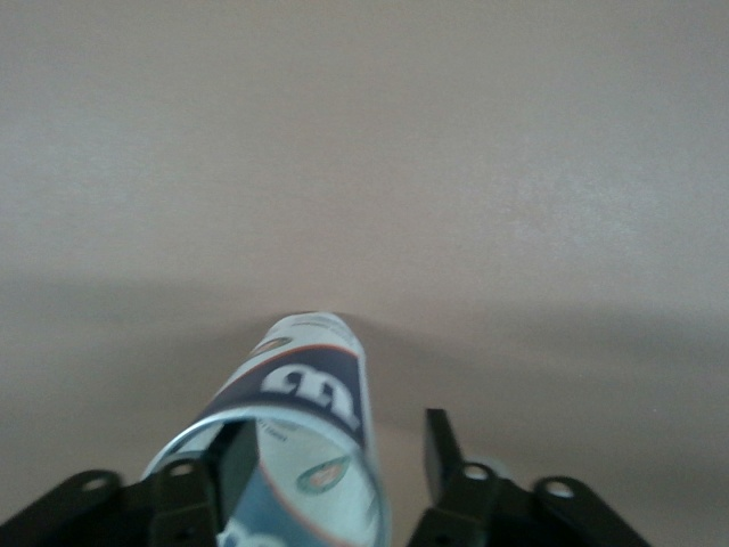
Input: the depth at the can at x=303, y=382? Answer in a sentence.
Output: The camera is 0.160 m from the can at x=303, y=382.
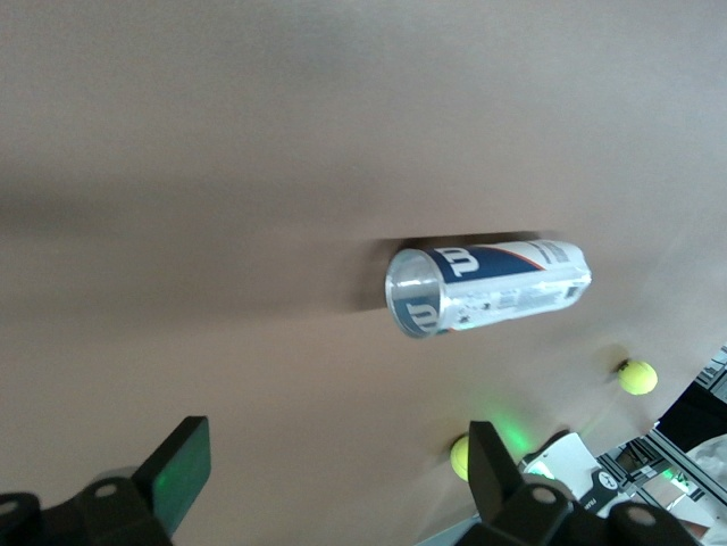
Input: the depth at the spot at pixel x=601, y=294? Answer in a sentence.
Output: The camera is 0.653 m from the spot at pixel x=601, y=294.
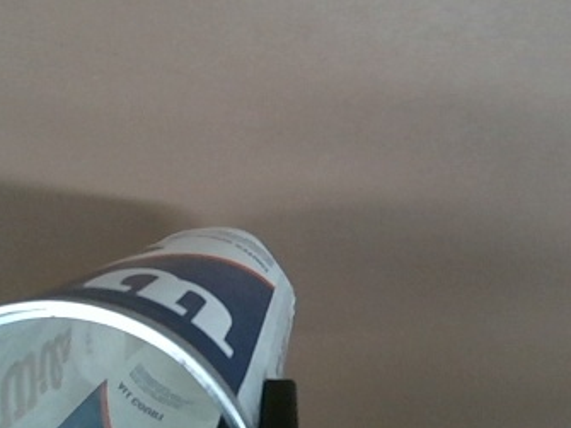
Input: the depth at the tennis can at x=183, y=306? Answer in a sentence.
Output: The camera is 0.153 m from the tennis can at x=183, y=306.
